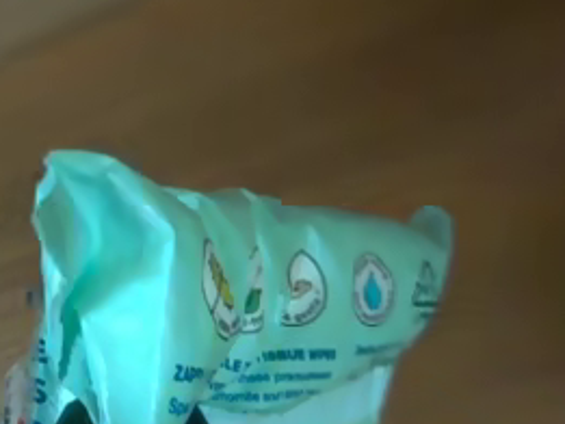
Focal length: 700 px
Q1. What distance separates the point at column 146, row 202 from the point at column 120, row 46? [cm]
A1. It comes to 30.3 cm.

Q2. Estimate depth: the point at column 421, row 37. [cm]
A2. It's roughly 36.8 cm from the lens.

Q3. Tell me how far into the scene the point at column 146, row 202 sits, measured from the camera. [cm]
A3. It's about 8.3 cm away.

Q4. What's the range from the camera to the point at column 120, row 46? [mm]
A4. Depth: 365 mm.

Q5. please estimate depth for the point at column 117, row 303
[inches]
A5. About 3.1 in.

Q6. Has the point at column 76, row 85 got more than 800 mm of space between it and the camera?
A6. nope

